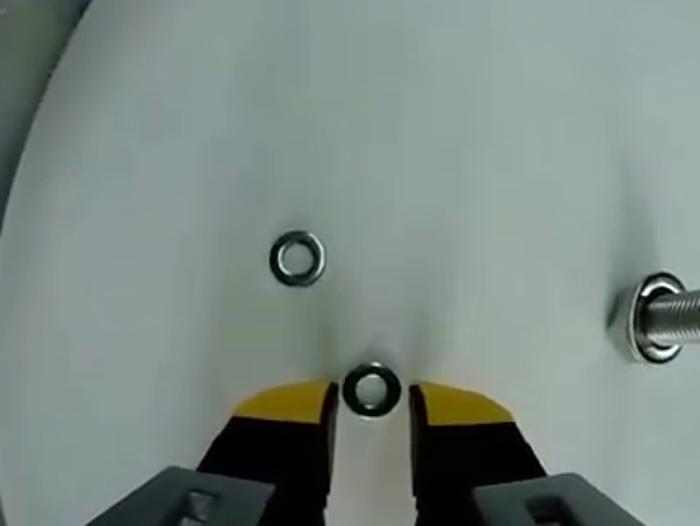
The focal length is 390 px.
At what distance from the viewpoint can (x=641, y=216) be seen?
133 mm

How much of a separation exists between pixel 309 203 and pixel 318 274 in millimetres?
25

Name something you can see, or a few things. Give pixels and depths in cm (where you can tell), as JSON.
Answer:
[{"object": "bolt", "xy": [697, 311]}, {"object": "washer", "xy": [372, 391], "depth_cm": 12.6}]

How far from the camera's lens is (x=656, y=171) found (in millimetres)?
136

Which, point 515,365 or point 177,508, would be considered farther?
point 515,365

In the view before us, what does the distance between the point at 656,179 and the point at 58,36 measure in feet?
1.05

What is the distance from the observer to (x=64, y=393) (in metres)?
0.13

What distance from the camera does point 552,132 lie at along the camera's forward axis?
13.8 centimetres

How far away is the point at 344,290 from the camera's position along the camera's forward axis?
0.13 m

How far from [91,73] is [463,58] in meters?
0.17

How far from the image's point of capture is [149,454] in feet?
0.41

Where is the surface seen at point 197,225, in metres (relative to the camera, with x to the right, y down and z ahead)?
(-0.055, -0.012, 0.135)

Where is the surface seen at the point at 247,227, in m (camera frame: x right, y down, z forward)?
(-0.036, -0.012, 0.134)

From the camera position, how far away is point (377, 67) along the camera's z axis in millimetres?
143

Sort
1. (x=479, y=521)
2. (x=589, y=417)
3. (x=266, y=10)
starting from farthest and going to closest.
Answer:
(x=266, y=10) > (x=589, y=417) > (x=479, y=521)

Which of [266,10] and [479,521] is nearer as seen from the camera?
[479,521]

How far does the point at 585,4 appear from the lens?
0.490 ft
